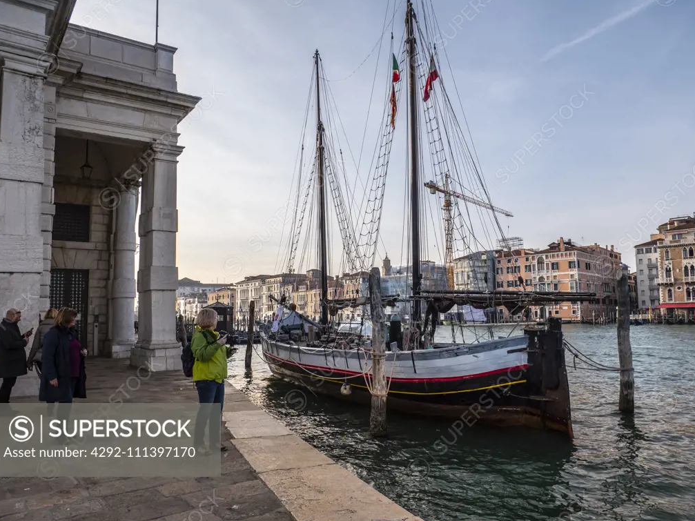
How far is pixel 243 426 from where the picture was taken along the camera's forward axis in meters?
6.97

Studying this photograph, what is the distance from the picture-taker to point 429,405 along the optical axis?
508 inches

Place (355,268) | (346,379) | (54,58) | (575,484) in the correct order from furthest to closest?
(355,268) → (346,379) → (54,58) → (575,484)

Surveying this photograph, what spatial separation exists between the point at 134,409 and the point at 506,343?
843 centimetres

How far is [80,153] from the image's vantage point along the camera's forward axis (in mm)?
16208

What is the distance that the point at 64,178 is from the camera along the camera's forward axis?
16.2 meters

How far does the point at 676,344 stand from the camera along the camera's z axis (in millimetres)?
40481

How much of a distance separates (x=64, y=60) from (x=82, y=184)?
6.64 m

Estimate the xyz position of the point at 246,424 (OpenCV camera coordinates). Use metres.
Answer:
(-1.53, 2.48, 7.10)

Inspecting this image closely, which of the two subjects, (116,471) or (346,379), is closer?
(116,471)

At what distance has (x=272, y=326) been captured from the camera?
24577 millimetres

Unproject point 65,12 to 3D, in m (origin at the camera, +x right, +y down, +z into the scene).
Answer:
(-5.78, -5.10, 9.67)

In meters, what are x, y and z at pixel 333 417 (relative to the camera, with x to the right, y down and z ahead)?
(-0.42, 4.62, 13.83)

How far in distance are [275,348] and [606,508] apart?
598 inches

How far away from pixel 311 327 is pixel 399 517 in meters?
17.6

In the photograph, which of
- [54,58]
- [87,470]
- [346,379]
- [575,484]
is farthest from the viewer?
[346,379]

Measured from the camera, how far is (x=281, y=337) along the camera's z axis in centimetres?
2233

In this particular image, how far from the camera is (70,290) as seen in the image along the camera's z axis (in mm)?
16305

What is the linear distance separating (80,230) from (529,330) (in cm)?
1509

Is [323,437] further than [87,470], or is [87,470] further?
[323,437]

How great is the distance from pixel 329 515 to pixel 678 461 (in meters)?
9.19

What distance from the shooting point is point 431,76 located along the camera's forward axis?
1832cm

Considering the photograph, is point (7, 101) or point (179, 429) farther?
point (7, 101)
